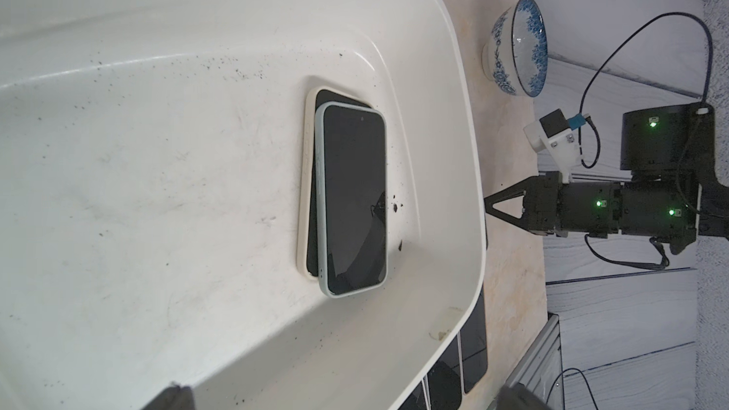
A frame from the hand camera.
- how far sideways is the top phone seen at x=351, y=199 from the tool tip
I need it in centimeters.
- Looks like 1.6 cm to the right.
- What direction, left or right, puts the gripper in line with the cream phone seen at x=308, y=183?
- Hmm, left.
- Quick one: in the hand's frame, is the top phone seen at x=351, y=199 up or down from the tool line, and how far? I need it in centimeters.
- Move 3.3 cm down.
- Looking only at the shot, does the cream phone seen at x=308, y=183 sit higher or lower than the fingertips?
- The cream phone seen at x=308, y=183 is higher in the shot.
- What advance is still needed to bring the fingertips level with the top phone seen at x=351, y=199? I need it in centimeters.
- Still 18.8 cm.
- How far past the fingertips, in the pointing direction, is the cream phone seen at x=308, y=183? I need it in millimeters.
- I'd say 180 mm.
